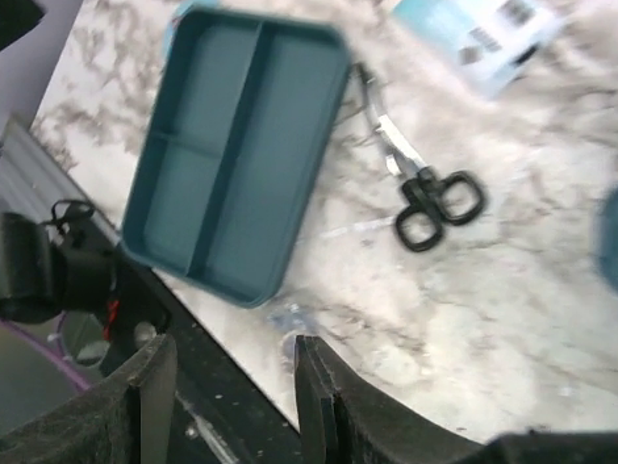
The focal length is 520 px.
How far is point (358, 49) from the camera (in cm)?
38.2
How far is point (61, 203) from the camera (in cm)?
55.8
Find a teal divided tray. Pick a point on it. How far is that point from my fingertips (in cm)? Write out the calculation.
Where the fingertips would meet: pixel (235, 343), depth ≈ 14.9 cm
Teal divided tray: pixel (251, 87), depth ≈ 41.2 cm
Forward = object depth - fingertip depth = 41.2 - 14.9 = 26.3 cm
Right of the fingertips ≈ 0.1 cm
Down from the fingertips ≈ -17.1 cm
Total distance = sqrt(forward^2 + right^2 + down^2) = sqrt(26.3^2 + 0.1^2 + (-17.1)^2) = 31.4 cm
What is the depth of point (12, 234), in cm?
42.1
